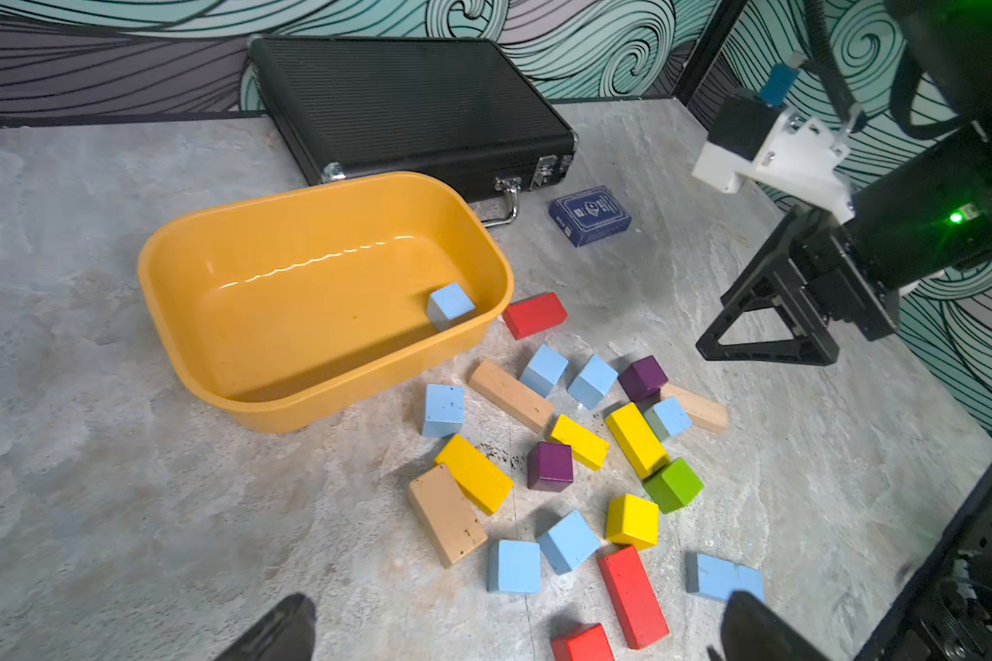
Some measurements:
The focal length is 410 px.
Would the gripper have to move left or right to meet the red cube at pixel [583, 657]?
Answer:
Right
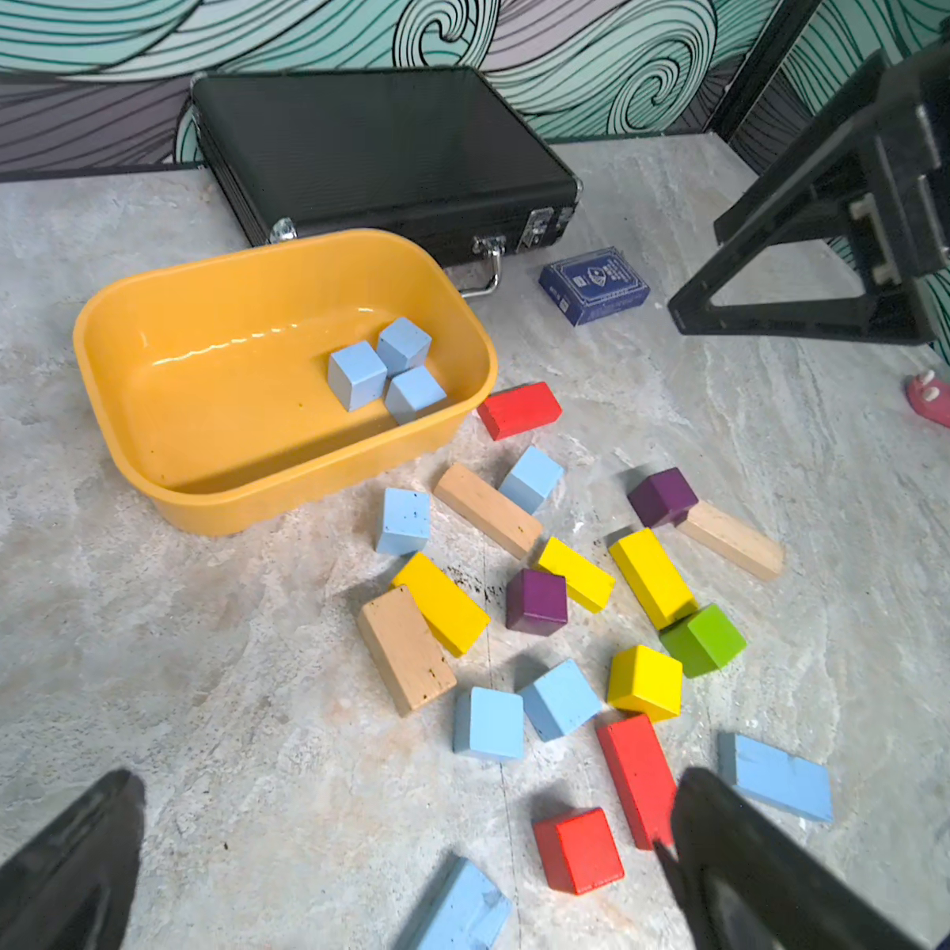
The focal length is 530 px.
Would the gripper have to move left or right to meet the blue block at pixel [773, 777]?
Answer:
Right
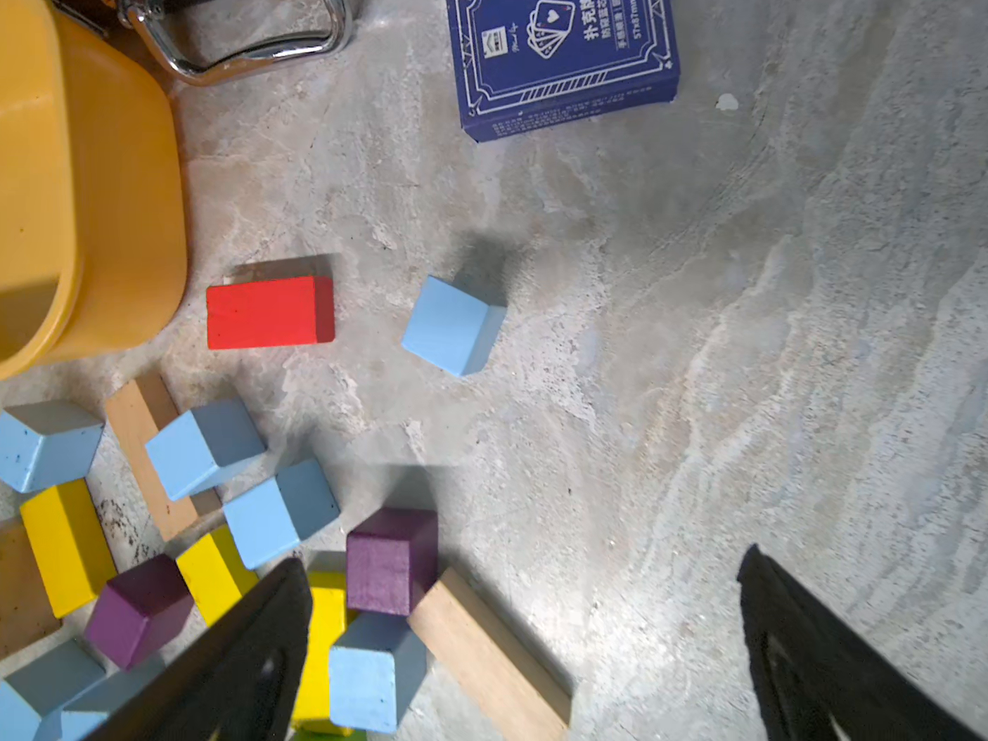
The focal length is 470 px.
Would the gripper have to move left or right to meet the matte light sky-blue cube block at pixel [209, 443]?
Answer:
Left
